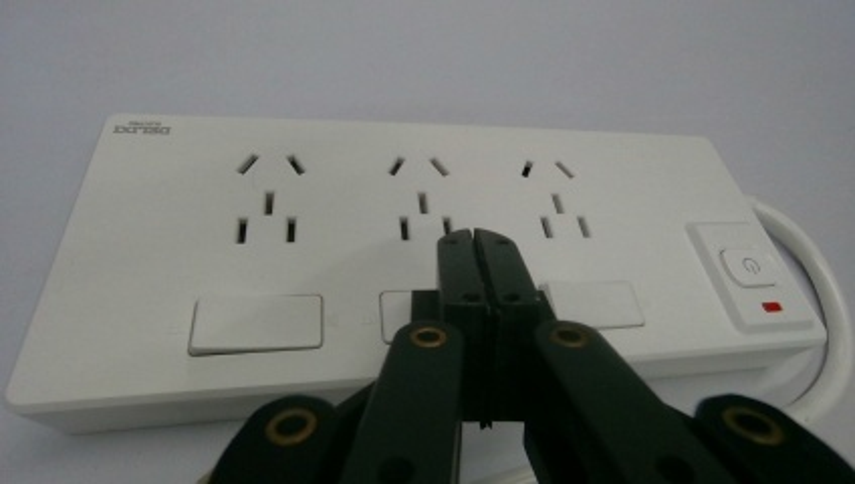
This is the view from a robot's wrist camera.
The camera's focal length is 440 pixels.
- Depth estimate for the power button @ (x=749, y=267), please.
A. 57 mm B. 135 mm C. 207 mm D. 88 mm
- B. 135 mm
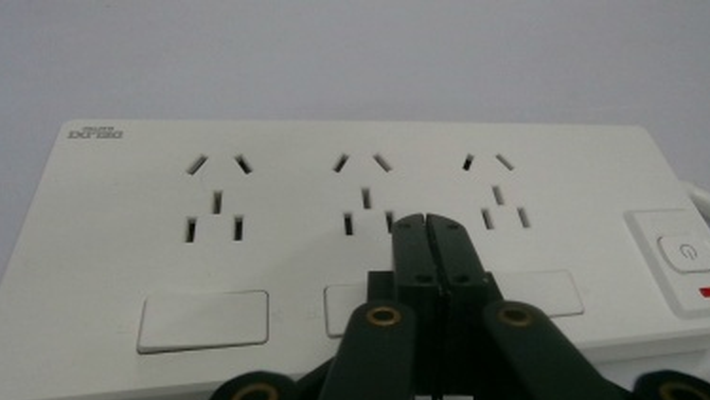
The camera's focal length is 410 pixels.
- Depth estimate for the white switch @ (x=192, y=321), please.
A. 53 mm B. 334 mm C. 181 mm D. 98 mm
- D. 98 mm
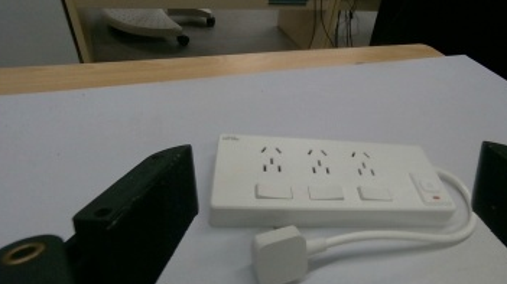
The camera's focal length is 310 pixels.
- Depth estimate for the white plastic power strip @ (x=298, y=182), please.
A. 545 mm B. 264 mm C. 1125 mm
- B. 264 mm
